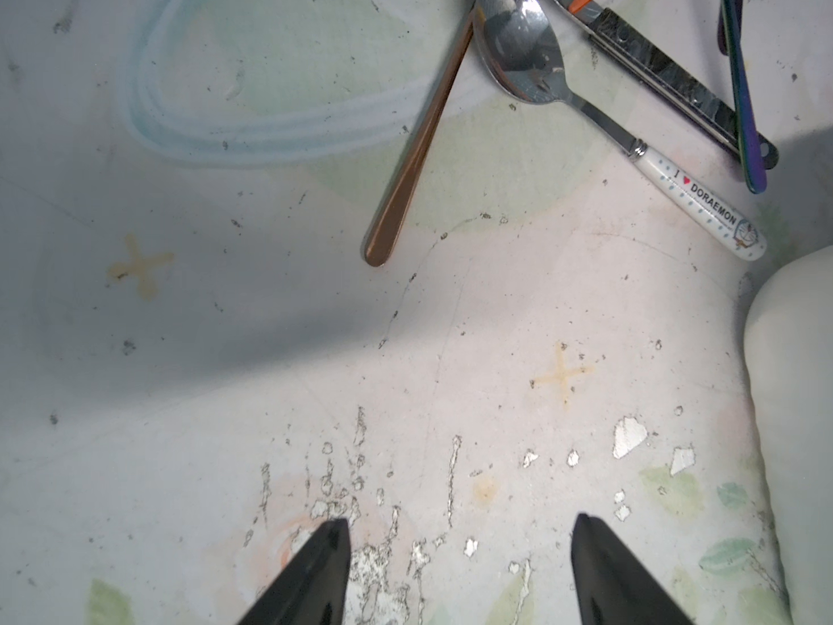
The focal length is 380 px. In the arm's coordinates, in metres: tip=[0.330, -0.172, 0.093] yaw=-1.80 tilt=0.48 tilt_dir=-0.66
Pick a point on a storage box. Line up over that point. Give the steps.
Storage box: pixel (800, 392)
Going straight down, the gripper lands at: (427, 408)
Error right in the picture ~ 0.161 m
Error up in the picture ~ 0.008 m
Picture right, in the arm's axes = (cos(yaw), sin(yaw)) = (cos(-1.80), sin(-1.80)) = (-0.227, -0.974)
Picture up, in the arm's axes = (-sin(yaw), cos(yaw)) = (0.974, -0.227)
Move = error right * picture right + error up * picture up = 0.161 * (-0.227, -0.974) + 0.008 * (0.974, -0.227) = (-0.029, -0.159) m
Target = tip + move = (0.330, -0.172) + (-0.029, -0.159) = (0.301, -0.331) m
Distance to move = sqrt((-0.029)**2 + (-0.159)**2) = 0.162 m
Lined up to begin with (within 0.02 m)? 0.162 >= 0.02, so no
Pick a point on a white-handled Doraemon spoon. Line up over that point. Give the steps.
White-handled Doraemon spoon: pixel (517, 42)
Going straight down, the gripper lands at: (427, 408)
Error right in the picture ~ 0.039 m
Error up in the picture ~ 0.152 m
Picture right, in the arm's axes = (cos(yaw), sin(yaw)) = (cos(-1.80), sin(-1.80)) = (-0.227, -0.974)
Picture up, in the arm's axes = (-sin(yaw), cos(yaw)) = (0.974, -0.227)
Move = error right * picture right + error up * picture up = 0.039 * (-0.227, -0.974) + 0.152 * (0.974, -0.227) = (0.139, -0.072) m
Target = tip + move = (0.330, -0.172) + (0.139, -0.072) = (0.469, -0.244) m
Distance to move = sqrt(0.139**2 + (-0.072)**2) = 0.157 m
Lined up to begin with (within 0.02 m)? 0.157 >= 0.02, so no
